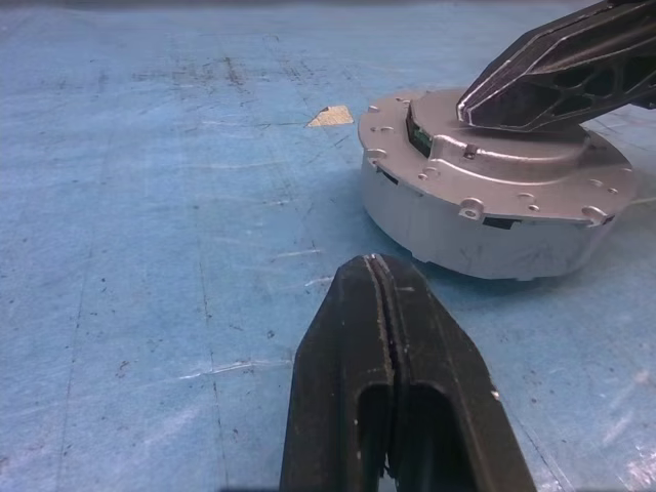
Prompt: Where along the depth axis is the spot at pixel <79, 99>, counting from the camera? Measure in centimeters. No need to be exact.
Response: roughly 24 centimeters

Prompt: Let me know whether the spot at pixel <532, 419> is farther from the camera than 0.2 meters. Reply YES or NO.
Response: NO

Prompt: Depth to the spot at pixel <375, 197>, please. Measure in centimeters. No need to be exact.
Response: roughly 14 centimeters

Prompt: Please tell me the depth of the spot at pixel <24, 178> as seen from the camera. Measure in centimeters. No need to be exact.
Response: roughly 18 centimeters

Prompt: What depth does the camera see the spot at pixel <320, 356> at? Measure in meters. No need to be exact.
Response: roughly 0.06 meters

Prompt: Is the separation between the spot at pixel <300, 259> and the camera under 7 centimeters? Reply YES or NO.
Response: NO

